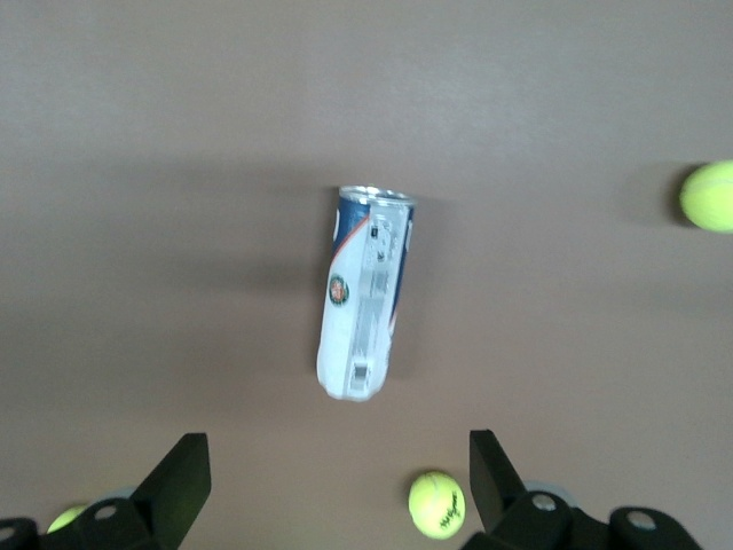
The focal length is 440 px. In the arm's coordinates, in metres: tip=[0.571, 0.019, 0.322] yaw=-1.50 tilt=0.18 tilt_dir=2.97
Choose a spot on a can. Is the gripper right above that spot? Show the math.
Can: at (369, 292)
Where the gripper would land: (365, 263)
Error right in the image ≈ 0.003 m
Error up in the image ≈ -0.028 m
Image right, in the arm's axes = (cos(yaw), sin(yaw)) = (cos(-1.50), sin(-1.50)) = (0.071, -0.997)
Image up, in the arm's axes = (-sin(yaw), cos(yaw)) = (0.997, 0.071)
Move = error right × image right + error up × image up = 0.003 × (0.071, -0.997) + (-0.028) × (0.997, 0.071) = (-0.028, -0.005) m
Goal = tip + move = (0.571, 0.019) + (-0.028, -0.005) = (0.543, 0.014) m
Distance to move = √((-0.028)² + (-0.005)²) = 0.028 m
Lined up (within 0.02 m)? 0.028 ≥ 0.02, so no
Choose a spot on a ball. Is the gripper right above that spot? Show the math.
Ball: at (435, 505)
Where the gripper would land: (365, 263)
Error right in the image ≈ 0.075 m
Error up in the image ≈ -0.298 m
Image right, in the arm's axes = (cos(yaw), sin(yaw)) = (cos(-1.50), sin(-1.50)) = (0.071, -0.997)
Image up, in the arm's axes = (-sin(yaw), cos(yaw)) = (0.997, 0.071)
Move = error right × image right + error up × image up = 0.075 × (0.071, -0.997) + (-0.298) × (0.997, 0.071) = (-0.292, -0.096) m
Goal = tip + move = (0.571, 0.019) + (-0.292, -0.096) = (0.279, -0.077) m
Distance to move = √((-0.292)² + (-0.096)²) = 0.307 m
Lined up (within 0.02 m)? 0.307 ≥ 0.02, so no
